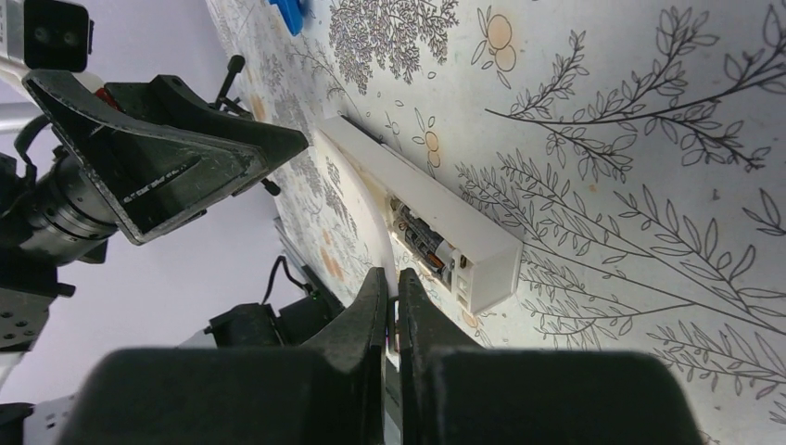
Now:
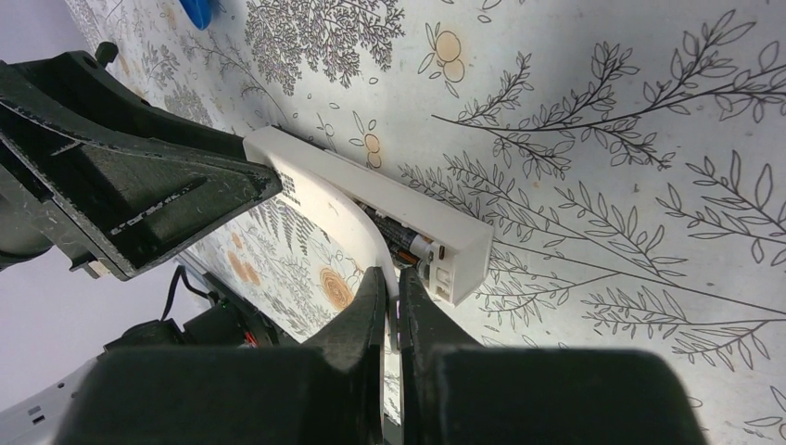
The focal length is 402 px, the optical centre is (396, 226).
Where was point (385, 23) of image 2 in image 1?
[440, 13]
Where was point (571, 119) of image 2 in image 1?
[632, 107]
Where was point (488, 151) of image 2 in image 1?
[541, 148]
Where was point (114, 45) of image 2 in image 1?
[242, 58]
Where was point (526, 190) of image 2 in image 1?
[581, 194]
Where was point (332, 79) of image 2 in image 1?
[396, 76]
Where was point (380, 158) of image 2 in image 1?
[439, 157]
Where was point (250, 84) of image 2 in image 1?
[333, 85]
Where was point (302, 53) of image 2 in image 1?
[372, 51]
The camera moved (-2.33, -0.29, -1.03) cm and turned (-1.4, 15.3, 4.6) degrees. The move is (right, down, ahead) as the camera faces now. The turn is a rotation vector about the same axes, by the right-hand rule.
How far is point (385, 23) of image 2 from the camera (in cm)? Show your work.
Same point in image 1: (440, 13)
Lens distortion: small
With the camera's turn undone = (440, 13) rotated by (1.4, -15.3, -4.6) degrees = (314, -1)
Disparity in x = 314 - 385 = -71 px
Pixels from centre = 314 - 396 = -82 px
Depth = (focal length × move right - pixels from centre × move ahead) / disparity = (402 × (-2.33) - (-82) × (-1.03)) / (-71) = (-936.66 - 84.46) / (-71) = -1021.12 / (-71) = 14.4 cm
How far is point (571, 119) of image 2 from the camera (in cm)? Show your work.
Same point in image 1: (632, 107)
Lens distortion: small
With the camera's turn undone = (632, 107) rotated by (1.4, -15.3, -4.6) degrees = (497, 97)
Disparity in x = 497 - 571 = -74 px
Pixels from centre = 497 - 396 = 101 px
Depth = (focal length × move right - pixels from centre × move ahead) / disparity = (402 × (-2.33) - 101 × (-1.03)) / (-74) = (-936.66 - (-104.03)) / (-74) = -832.63 / (-74) = 11.3 cm
